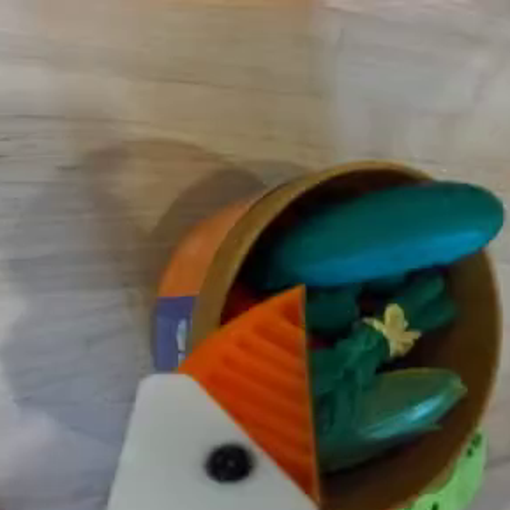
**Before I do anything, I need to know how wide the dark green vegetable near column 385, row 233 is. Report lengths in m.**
Roughly 0.035 metres

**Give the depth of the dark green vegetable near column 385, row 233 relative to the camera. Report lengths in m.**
Roughly 0.242 metres

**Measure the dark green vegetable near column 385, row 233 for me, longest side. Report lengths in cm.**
Roughly 9.3 centimetres

